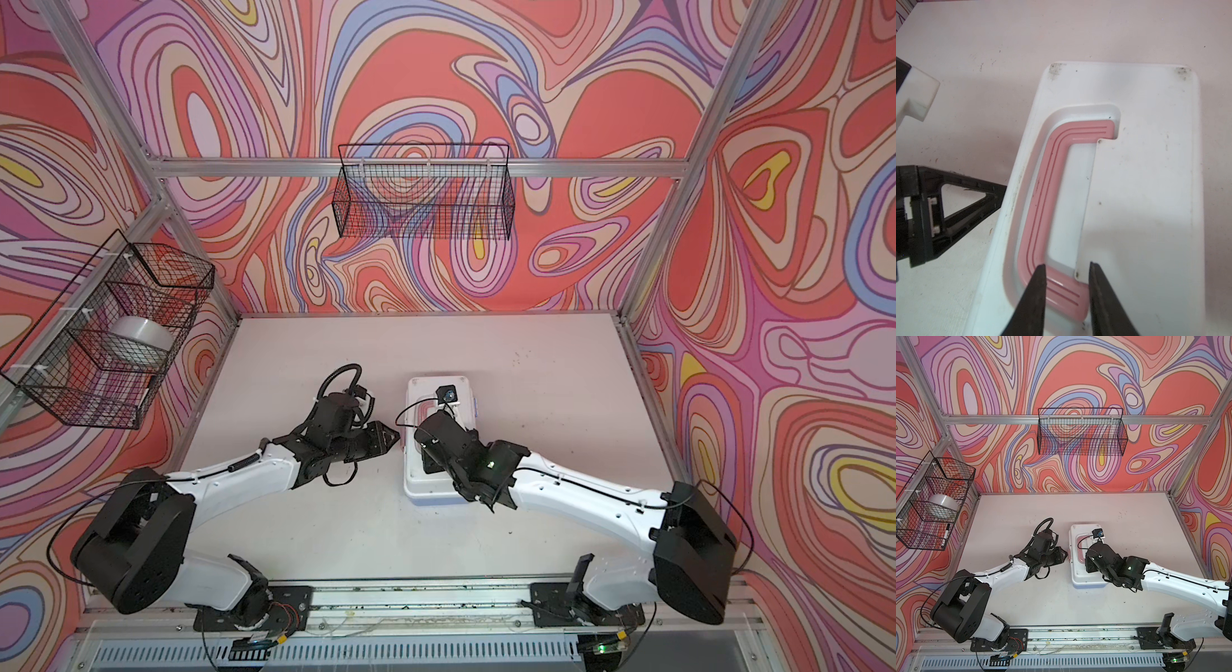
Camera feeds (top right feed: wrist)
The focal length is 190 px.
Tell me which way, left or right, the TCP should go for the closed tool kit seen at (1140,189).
With respect to the fingers, the closed tool kit seen at (1140,189) is located on the right.
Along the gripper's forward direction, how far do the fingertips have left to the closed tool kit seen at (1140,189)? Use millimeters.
Projected onto the approach axis, the distance from the fingertips to the closed tool kit seen at (1140,189) comes to 47 mm.
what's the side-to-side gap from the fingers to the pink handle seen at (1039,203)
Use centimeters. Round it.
The left-right offset of the pink handle seen at (1039,203) with respect to the end effector is 2 cm left.
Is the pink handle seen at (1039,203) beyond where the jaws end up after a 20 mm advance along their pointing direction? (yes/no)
yes
